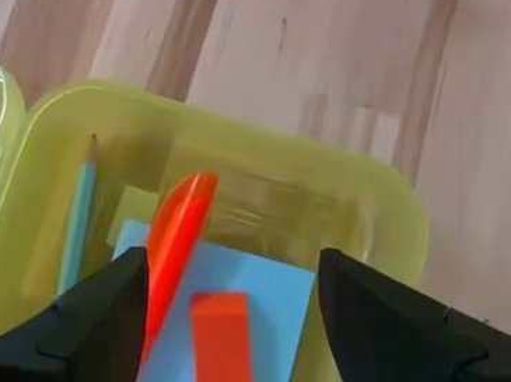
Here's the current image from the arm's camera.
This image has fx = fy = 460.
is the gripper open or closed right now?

it's open

Check whether the spot at (x=220, y=360) sits less than 37 mm away from the jaw tips.

No

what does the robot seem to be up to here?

it looks like it's picking things out of a container or putting them into it.

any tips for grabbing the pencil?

grip it gently around the middle of its shaft and keep clear of the container wall next to it.

